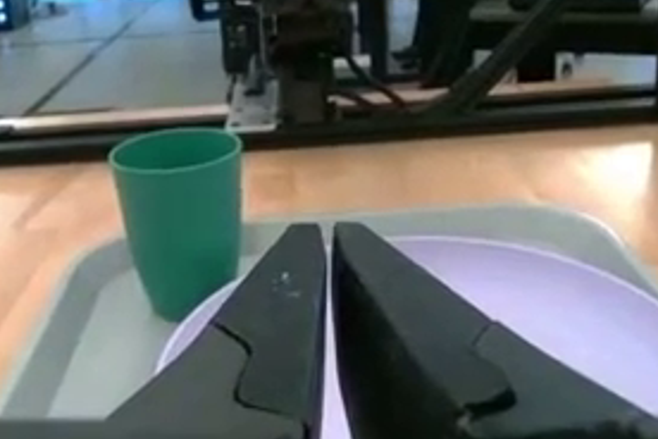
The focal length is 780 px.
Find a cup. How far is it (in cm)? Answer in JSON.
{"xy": [182, 220], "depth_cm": 44.8}
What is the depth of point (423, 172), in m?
0.687
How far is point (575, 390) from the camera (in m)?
0.060
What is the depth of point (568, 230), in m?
0.518
